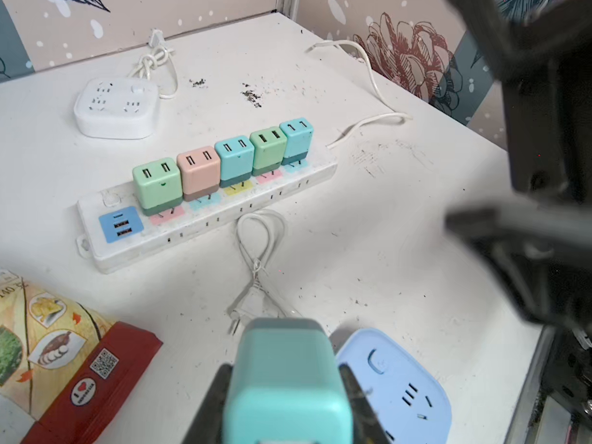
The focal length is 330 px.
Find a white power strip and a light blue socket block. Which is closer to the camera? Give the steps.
White power strip: at (125, 235), depth: about 31.6 cm
Light blue socket block: at (286, 397), depth: about 6.2 cm
Depths: 6.2 < 31.6
Closer: light blue socket block
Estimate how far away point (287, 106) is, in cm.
55.0
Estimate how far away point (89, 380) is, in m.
0.240
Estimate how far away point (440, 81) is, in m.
0.656
